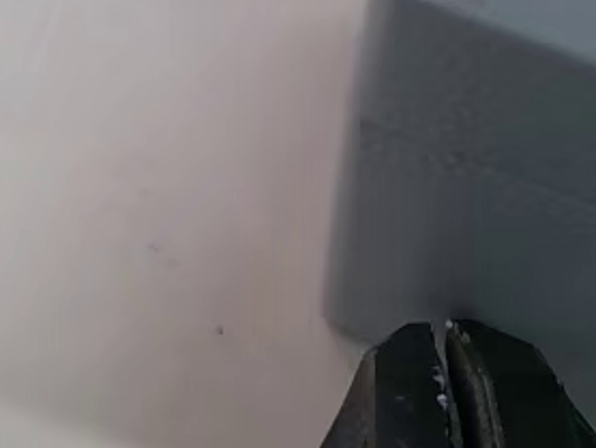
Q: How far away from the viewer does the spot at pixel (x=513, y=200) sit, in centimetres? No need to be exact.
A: 8 centimetres from the camera.
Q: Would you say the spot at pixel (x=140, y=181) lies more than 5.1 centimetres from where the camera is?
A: Yes.
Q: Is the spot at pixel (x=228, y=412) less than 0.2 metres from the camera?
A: Yes.
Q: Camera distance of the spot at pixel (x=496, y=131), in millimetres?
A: Roughly 72 millimetres.
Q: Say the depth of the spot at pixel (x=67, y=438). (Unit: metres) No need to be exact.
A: Depth: 0.10 metres.
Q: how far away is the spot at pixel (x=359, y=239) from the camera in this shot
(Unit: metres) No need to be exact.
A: Maybe 0.09 metres.
